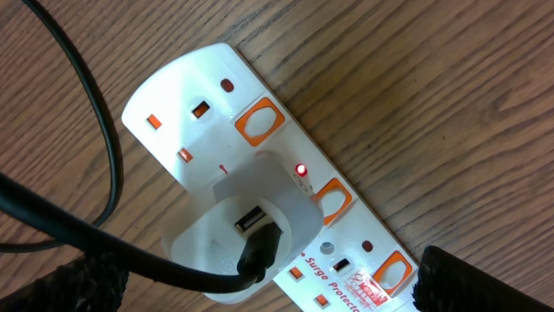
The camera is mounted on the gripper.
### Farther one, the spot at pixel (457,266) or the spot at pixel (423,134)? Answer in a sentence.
Between the spot at pixel (457,266) and the spot at pixel (423,134), the greater distance from the camera belongs to the spot at pixel (423,134).

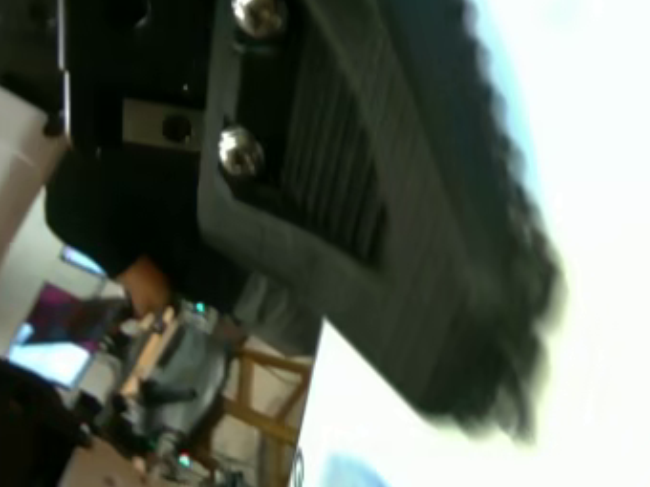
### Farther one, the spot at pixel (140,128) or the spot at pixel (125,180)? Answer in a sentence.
Between the spot at pixel (140,128) and the spot at pixel (125,180), the greater distance from the camera belongs to the spot at pixel (125,180).

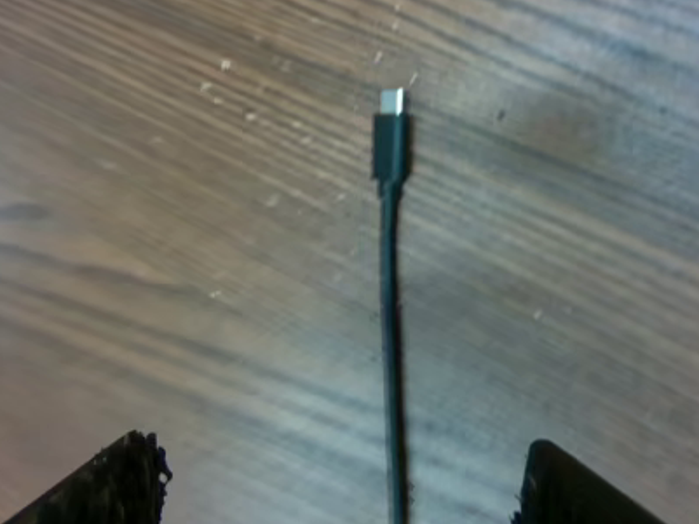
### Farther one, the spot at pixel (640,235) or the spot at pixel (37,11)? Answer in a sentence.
Between the spot at pixel (640,235) and the spot at pixel (37,11), the greater distance from the camera belongs to the spot at pixel (37,11).

